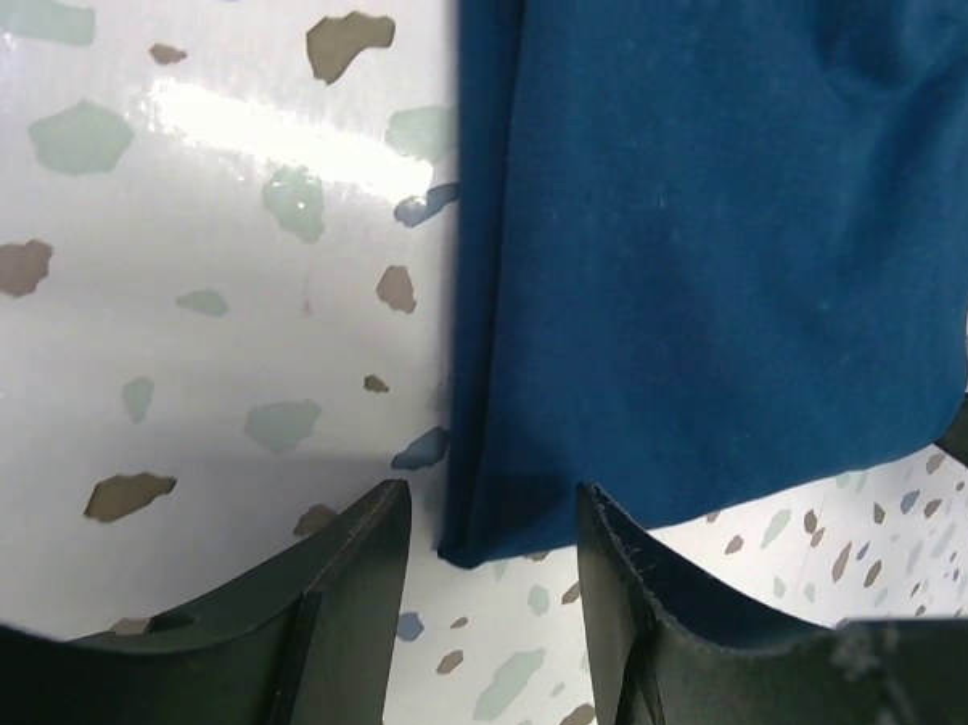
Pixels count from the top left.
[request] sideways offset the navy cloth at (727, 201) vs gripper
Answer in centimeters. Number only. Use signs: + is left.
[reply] -6.2
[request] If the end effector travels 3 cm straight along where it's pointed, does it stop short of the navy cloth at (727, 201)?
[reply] yes
